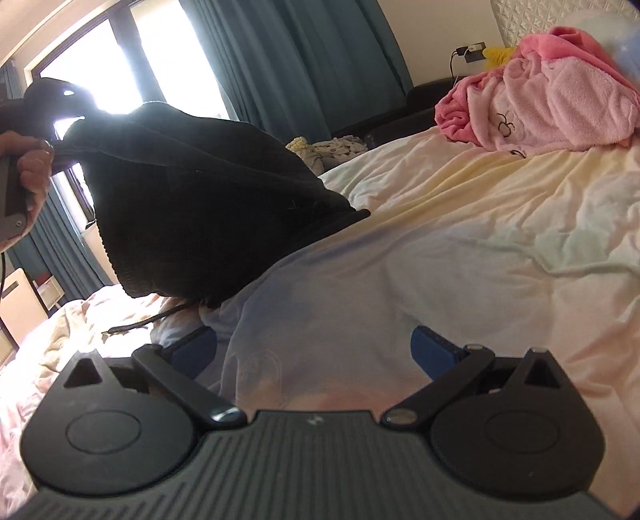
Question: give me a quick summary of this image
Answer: A bedroom seen from a gripper camera, with a dark piece of fabric being held up over a pastel bed, a pink fuzzy cloth at the far end and a bright window behind.

Question: Is the surface at (x=351, y=67) farther from the camera than the surface at (x=394, y=437), or is it the other way around?
Answer: The surface at (x=351, y=67)

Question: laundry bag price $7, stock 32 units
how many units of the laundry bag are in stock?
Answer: 32 units

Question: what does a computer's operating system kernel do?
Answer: It manages hardware, memory and processes for the programs running on the machine.

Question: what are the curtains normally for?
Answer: They block light and give privacy.

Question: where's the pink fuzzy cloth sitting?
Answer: It's on top of the bed, toward the upper right.

